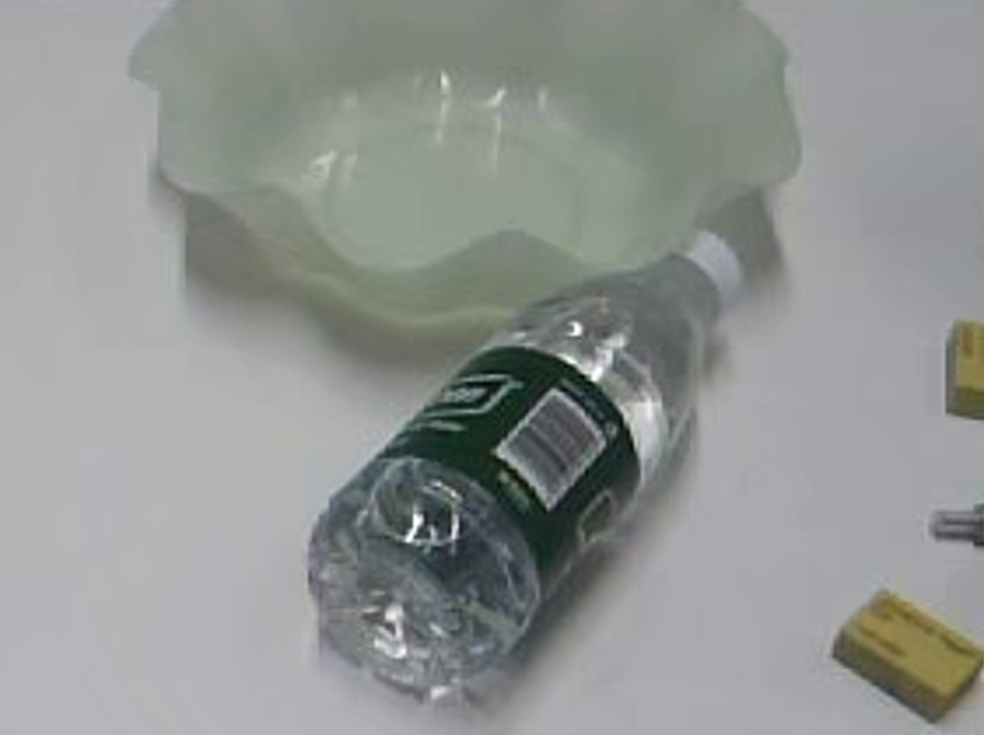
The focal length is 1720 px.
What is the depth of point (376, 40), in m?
0.639
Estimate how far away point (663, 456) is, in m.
0.467
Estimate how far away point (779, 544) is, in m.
0.489
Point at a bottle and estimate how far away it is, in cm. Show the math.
Pixel: (513, 470)
Edges: (435, 392), (616, 545)
Size in pixels = sqrt((616 - 435)^2 + (545 - 392)^2) = 237 px
Real size: about 6.3 cm
Depth = focal length * real size / size in pixels = 1720 * 6.3 / 237 = 45.7 cm
